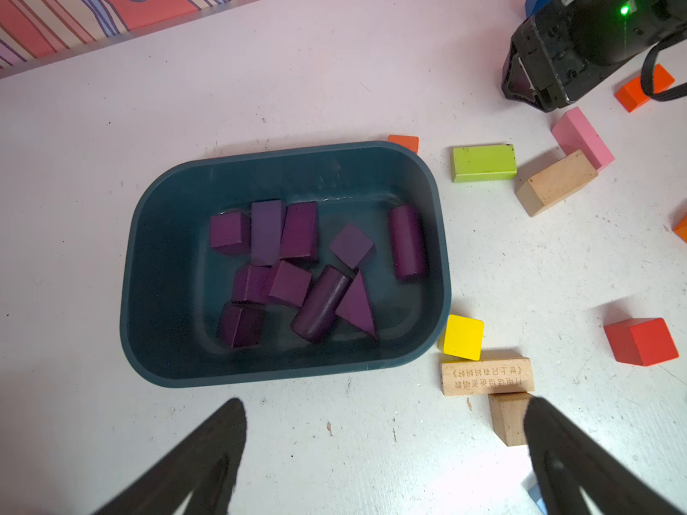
### if the hand moves 11 in straight ahead, does it still fall short of the yellow cube
Format: JSON
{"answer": false}

### How far is it from the fingertips to the storage bin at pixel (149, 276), in inches? Format: JSON
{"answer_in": 9.3}

### Does the yellow cube lie on the left-hand or right-hand side of the gripper? Format: JSON
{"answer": "right"}

